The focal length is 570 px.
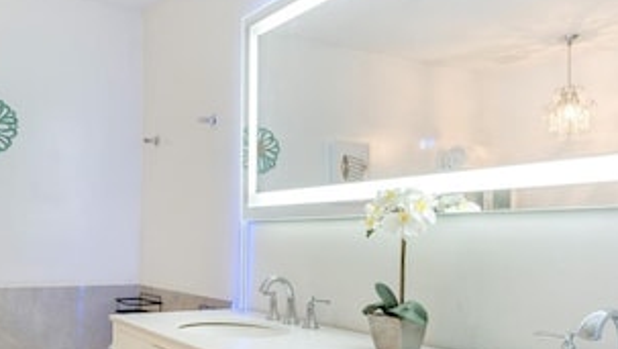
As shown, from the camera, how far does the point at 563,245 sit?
142 cm

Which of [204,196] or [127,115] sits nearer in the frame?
[204,196]

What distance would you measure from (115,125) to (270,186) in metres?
1.37

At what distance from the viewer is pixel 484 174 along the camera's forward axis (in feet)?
5.23

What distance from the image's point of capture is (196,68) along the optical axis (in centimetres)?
278

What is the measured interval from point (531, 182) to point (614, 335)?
14.7 inches

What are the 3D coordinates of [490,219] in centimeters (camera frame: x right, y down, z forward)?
(43, 12, 157)

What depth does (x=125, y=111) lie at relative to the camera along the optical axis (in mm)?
3222

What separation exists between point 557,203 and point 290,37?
1.18m

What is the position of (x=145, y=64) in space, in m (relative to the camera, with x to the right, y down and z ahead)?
(-0.96, -0.64, 3.28)

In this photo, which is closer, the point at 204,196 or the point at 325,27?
the point at 325,27

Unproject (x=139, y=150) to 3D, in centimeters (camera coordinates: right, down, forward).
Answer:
(-100, -15, 325)

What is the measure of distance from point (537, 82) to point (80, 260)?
2.40 m

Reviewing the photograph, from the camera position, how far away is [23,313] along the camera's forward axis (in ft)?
8.95

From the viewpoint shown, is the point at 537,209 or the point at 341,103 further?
the point at 341,103

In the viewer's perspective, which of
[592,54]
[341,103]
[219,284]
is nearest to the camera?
[592,54]

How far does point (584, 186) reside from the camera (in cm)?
140

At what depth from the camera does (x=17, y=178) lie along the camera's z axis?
2810mm

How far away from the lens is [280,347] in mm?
1532

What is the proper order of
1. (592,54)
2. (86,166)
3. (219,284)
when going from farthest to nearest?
(86,166) → (219,284) → (592,54)

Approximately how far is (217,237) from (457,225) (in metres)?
1.18

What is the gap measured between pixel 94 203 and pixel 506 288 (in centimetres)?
230

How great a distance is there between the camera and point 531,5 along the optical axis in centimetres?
154
